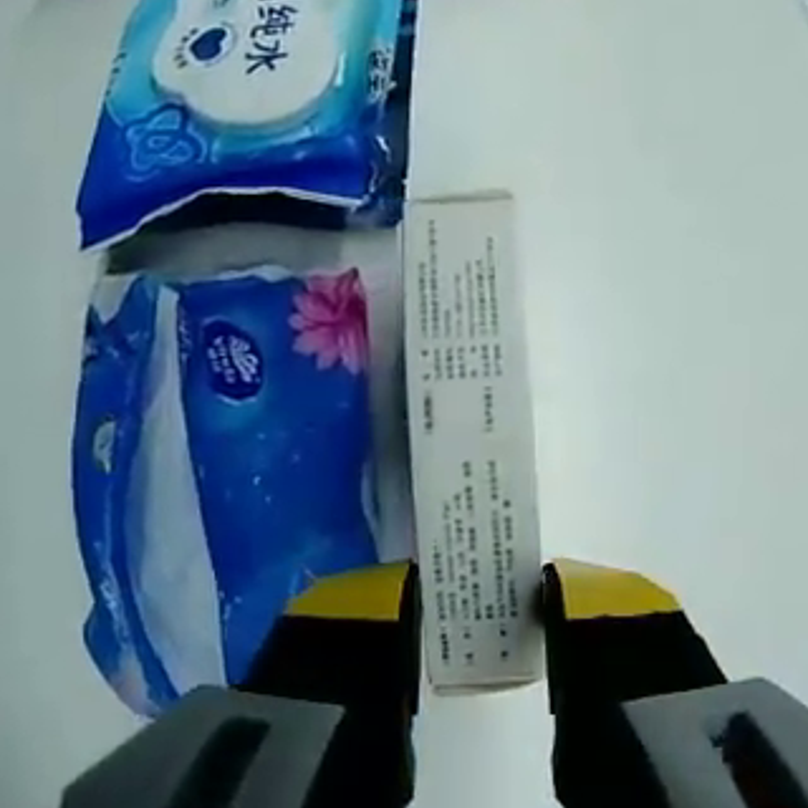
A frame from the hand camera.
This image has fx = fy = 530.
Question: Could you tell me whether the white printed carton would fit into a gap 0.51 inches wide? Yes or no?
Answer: No

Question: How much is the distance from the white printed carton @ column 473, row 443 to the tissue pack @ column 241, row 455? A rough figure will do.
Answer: Around 2 inches

